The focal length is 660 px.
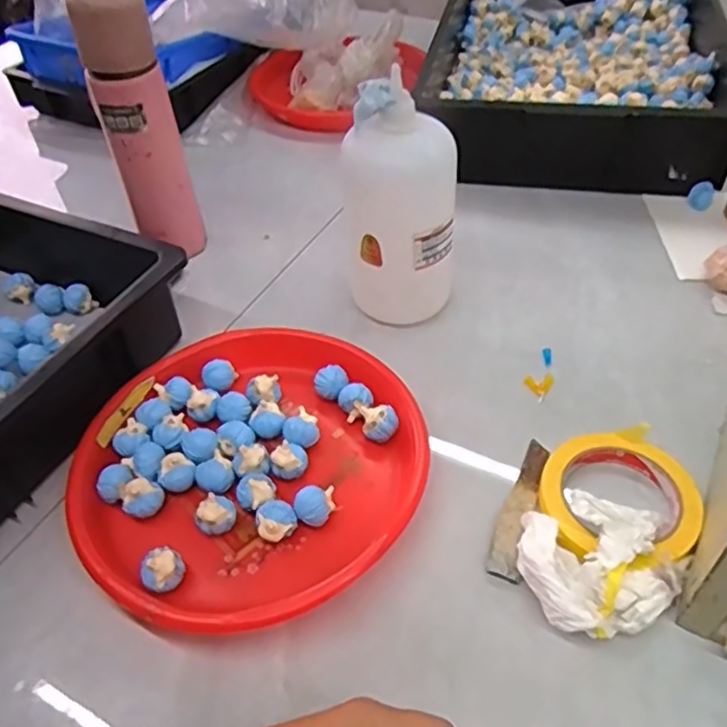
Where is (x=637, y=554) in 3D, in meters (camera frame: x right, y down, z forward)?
(0.169, 0.118, 0.410)

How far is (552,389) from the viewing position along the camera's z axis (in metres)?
0.55

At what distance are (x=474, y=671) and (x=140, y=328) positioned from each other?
0.36 m

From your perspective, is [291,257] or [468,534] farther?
[291,257]

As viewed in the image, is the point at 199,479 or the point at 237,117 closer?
the point at 199,479

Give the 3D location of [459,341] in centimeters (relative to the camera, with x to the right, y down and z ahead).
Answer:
(8.4, -1.9, 58.4)

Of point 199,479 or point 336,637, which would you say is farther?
point 199,479

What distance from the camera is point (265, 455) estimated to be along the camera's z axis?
19.30 inches

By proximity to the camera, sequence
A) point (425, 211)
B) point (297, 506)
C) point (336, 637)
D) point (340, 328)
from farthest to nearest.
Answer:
point (340, 328), point (425, 211), point (297, 506), point (336, 637)

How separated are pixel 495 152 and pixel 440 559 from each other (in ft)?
1.41

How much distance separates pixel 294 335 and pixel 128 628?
0.819 ft

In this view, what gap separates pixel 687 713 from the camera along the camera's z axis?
0.38m

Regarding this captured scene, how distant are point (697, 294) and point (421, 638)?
0.41m

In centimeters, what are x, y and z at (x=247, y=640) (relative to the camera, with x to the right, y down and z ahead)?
(-7.3, 17.5, 41.9)

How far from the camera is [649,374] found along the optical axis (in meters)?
0.56

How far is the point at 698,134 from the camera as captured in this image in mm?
665

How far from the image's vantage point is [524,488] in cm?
48.0

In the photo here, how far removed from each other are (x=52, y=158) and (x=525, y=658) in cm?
90.3

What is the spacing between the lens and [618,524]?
420 millimetres

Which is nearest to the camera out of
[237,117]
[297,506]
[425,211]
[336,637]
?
[336,637]

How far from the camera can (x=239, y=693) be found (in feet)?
1.31

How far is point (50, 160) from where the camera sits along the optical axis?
947 mm

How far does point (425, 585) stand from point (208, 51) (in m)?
0.76
